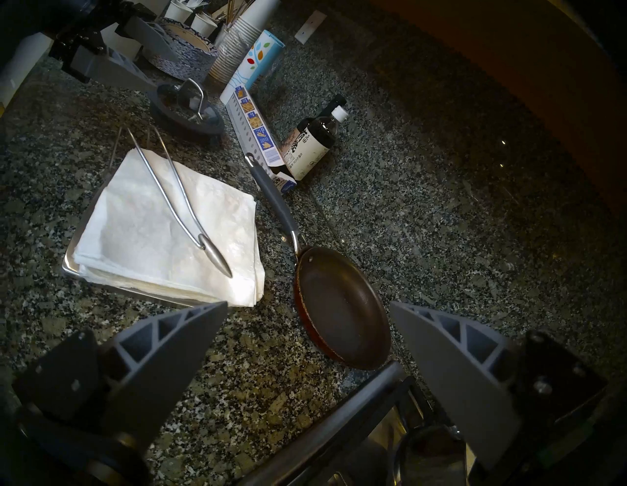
* **pixel (350, 52) z-depth:** 55 cm.
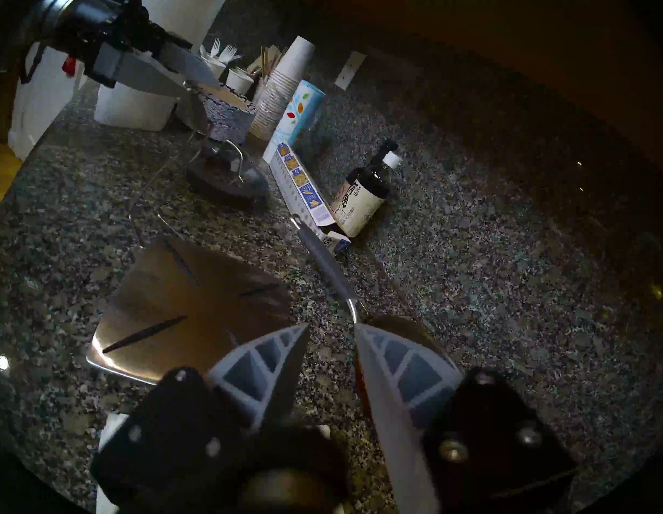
* **pixel (130, 118) z-depth:** 41 cm.
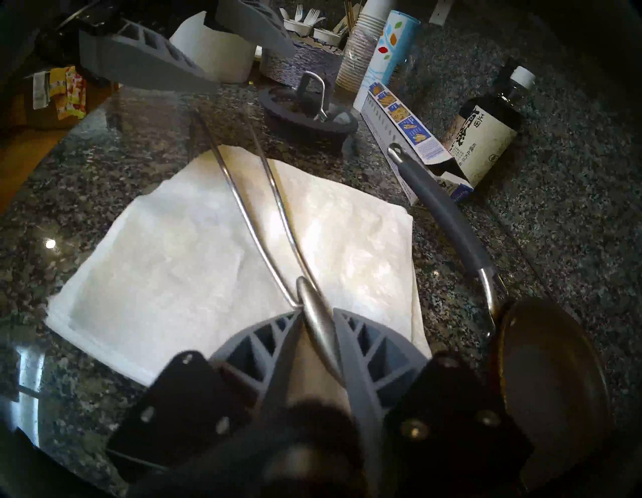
* **pixel (515, 242) z-depth:** 34 cm.
